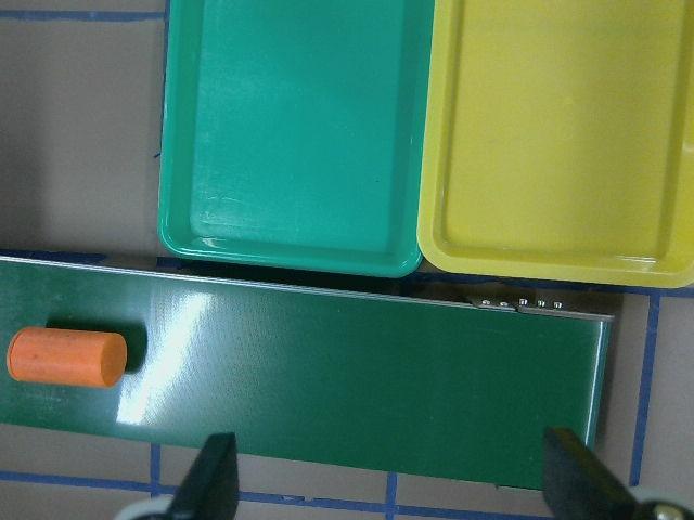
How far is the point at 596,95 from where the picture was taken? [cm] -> 46.4 cm.
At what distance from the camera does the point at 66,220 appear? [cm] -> 50.8 cm.
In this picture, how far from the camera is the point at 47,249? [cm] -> 51.2 cm.
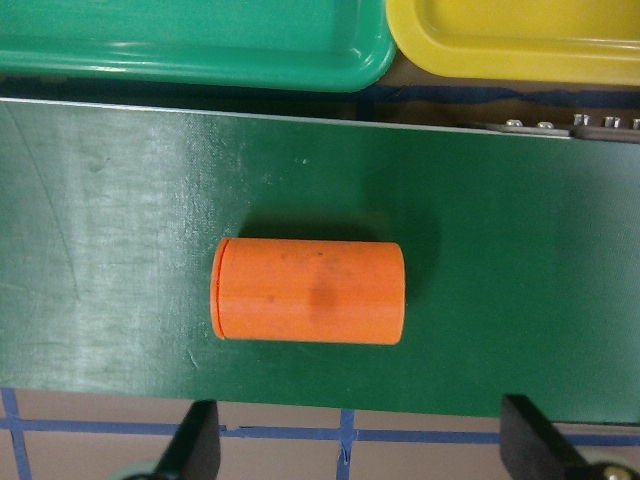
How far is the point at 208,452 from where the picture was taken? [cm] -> 13.2 cm.
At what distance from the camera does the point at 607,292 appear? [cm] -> 22.8 cm.
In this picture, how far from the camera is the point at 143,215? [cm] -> 22.0 cm.
